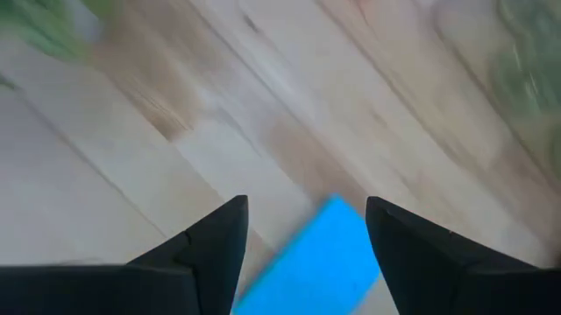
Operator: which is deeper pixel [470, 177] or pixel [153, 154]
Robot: pixel [470, 177]
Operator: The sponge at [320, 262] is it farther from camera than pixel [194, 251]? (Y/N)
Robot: Y
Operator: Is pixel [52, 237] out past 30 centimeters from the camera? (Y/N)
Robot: N
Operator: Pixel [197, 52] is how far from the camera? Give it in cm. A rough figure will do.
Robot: 20 centimeters
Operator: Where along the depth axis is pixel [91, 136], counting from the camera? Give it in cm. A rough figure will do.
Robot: 19 centimeters
